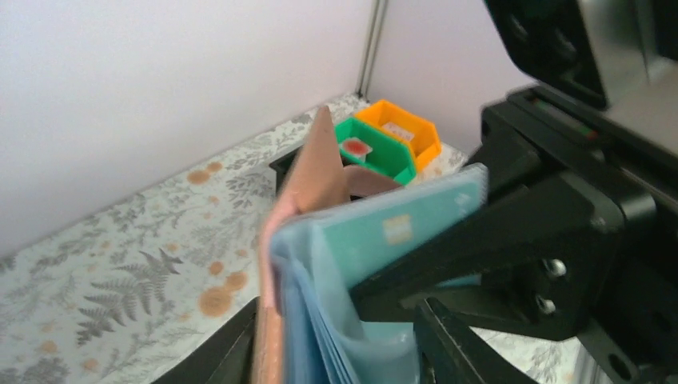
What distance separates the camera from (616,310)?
0.358ft

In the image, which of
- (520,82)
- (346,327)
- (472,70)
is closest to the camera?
(346,327)

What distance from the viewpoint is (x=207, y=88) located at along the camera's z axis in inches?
24.02

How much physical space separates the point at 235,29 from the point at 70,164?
331 millimetres

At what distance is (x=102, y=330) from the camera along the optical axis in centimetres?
43.5

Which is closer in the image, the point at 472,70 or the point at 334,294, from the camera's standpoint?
the point at 334,294

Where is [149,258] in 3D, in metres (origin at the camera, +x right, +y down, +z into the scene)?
(-0.288, 0.101, 0.518)

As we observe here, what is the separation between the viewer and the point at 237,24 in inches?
23.11

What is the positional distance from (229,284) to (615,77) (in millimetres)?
511

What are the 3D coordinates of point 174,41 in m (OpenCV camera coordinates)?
(-0.249, -0.225, 0.516)

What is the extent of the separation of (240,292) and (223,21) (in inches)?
16.97

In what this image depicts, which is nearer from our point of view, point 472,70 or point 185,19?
point 185,19

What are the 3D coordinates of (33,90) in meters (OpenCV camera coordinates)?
(-0.370, -0.122, 0.413)

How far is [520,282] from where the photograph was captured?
4.75 inches

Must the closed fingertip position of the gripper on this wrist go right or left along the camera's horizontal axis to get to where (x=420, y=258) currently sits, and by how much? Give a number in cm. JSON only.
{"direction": "right", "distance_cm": 2.4}

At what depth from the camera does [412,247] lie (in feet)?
0.372

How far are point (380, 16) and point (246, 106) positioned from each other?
0.433 meters

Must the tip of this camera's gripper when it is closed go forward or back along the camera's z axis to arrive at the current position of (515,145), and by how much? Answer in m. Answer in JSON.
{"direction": "forward", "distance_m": 0.019}

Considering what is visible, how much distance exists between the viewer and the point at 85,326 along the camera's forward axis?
435 millimetres

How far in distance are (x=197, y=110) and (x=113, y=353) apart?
39.6 cm

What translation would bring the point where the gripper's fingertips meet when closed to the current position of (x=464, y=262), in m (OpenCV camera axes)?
(0.035, -0.013, 0.008)

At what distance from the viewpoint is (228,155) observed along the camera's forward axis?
0.709 meters

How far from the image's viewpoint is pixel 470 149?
2.942ft

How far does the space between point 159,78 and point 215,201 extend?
0.716 feet

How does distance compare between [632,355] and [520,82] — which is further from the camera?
[520,82]

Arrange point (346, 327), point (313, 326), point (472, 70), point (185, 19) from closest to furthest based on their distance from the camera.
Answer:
point (313, 326)
point (346, 327)
point (185, 19)
point (472, 70)

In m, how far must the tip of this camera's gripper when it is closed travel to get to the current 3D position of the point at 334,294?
0.013
